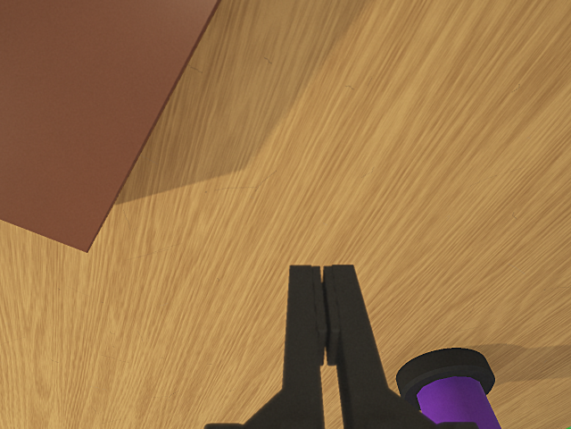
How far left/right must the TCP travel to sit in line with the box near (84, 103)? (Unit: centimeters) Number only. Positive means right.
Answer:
-8.8
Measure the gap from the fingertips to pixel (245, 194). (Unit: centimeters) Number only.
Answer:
11.8
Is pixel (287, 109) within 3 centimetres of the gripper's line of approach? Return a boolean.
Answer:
true
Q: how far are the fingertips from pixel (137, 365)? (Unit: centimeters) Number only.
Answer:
29.1
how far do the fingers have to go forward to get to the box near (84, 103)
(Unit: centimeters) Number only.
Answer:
6.1
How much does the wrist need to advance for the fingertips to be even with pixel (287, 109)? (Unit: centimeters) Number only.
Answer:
10.6
